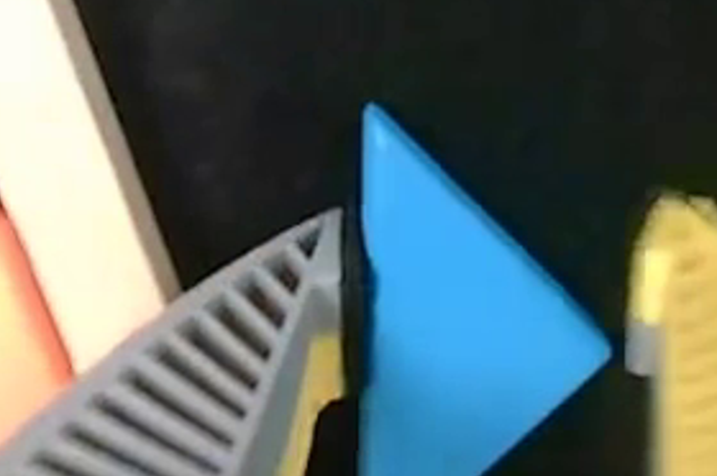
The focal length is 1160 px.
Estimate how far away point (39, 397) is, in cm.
10.9
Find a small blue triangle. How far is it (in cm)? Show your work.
Pixel: (482, 344)
Endpoints: (371, 337), (604, 340)
Size in the image = sqrt((604 - 371)**2 + (340 - 337)**2) = 233 px
Real size ~ 2.3 cm
Distance from the camera = focal length * real size / size in the image = 1160 * 2.3 / 233 = 11.5 cm
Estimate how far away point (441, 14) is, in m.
0.11
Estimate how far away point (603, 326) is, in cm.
12.2
